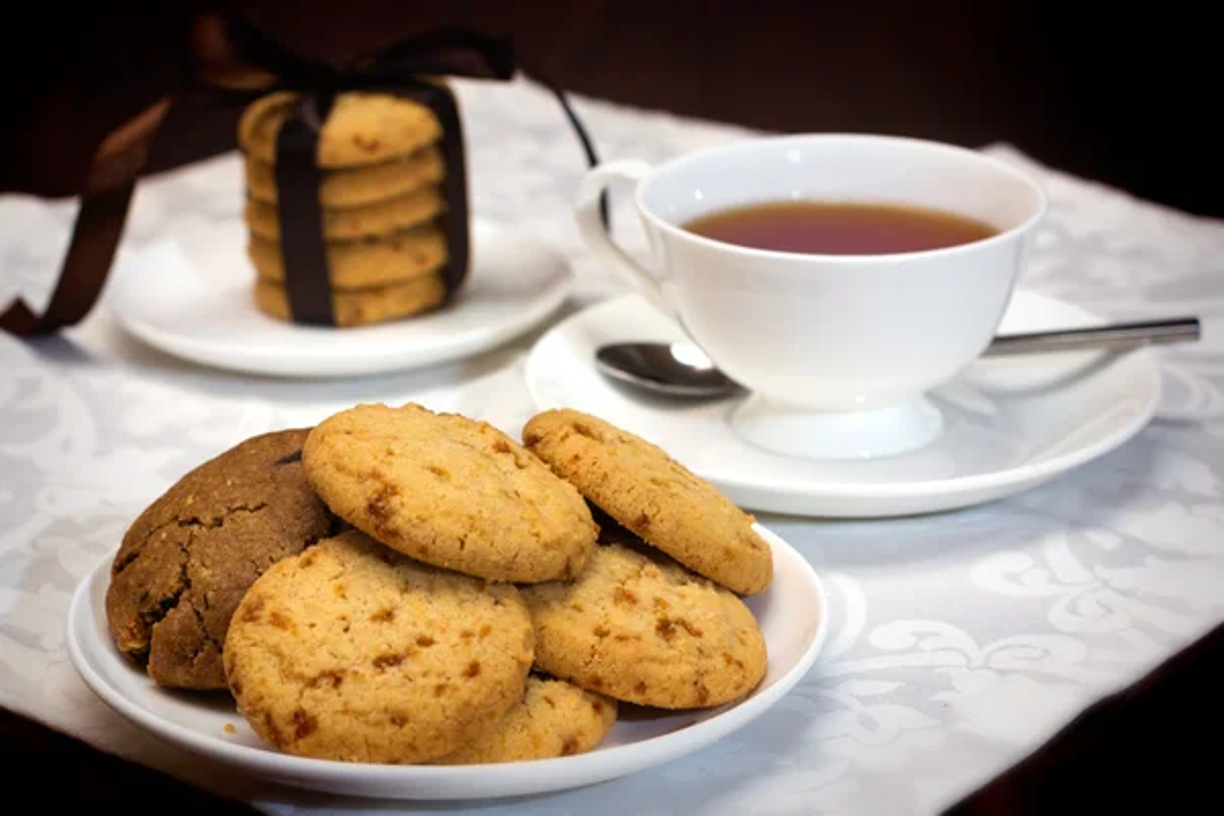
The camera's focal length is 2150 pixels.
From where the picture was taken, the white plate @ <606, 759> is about 38.8 centimeters away.
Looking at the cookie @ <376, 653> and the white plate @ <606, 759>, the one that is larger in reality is the white plate.
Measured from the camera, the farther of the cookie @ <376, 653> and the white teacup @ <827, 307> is the white teacup.
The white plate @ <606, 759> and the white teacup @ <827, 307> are 16.3 centimeters apart.
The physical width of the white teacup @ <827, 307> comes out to 10.5 centimeters.
